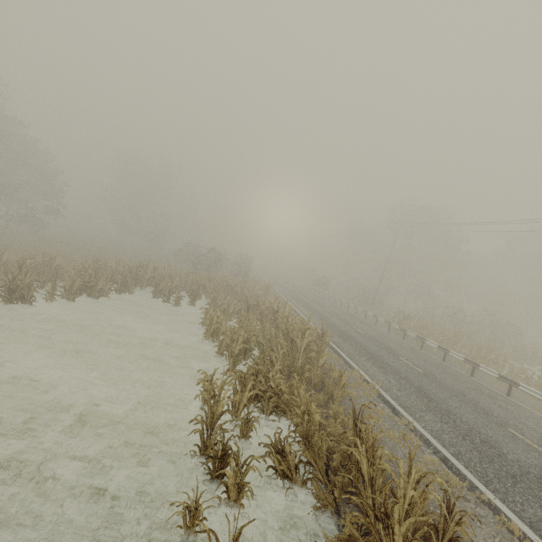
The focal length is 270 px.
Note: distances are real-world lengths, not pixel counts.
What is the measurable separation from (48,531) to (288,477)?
13.3 ft

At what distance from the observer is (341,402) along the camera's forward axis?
894 cm

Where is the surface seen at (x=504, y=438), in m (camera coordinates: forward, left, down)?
(8.34, -7.18, 5.14)

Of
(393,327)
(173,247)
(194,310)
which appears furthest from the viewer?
(173,247)

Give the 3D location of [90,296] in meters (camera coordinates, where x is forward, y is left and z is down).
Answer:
(15.23, 10.16, 1.45)

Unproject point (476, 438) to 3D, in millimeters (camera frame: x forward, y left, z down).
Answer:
(8039, -6092, 4962)

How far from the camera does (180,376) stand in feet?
32.6

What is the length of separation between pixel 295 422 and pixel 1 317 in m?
13.0

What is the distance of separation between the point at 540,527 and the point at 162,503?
7.37m

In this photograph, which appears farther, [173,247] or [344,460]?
[173,247]

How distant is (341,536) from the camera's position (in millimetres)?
4484

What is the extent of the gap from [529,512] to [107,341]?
13732 mm

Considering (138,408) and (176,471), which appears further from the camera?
(138,408)

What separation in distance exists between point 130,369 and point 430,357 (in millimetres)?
16354

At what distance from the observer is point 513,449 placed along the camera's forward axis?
7.82 m

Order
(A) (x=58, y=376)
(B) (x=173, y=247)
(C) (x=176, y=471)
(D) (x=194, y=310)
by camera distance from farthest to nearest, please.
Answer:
(B) (x=173, y=247)
(D) (x=194, y=310)
(A) (x=58, y=376)
(C) (x=176, y=471)

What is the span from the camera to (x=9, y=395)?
7086 millimetres

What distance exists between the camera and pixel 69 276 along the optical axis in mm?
14500

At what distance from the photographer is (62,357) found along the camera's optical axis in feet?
31.0

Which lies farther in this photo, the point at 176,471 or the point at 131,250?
the point at 131,250

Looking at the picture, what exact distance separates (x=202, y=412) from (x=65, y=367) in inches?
198
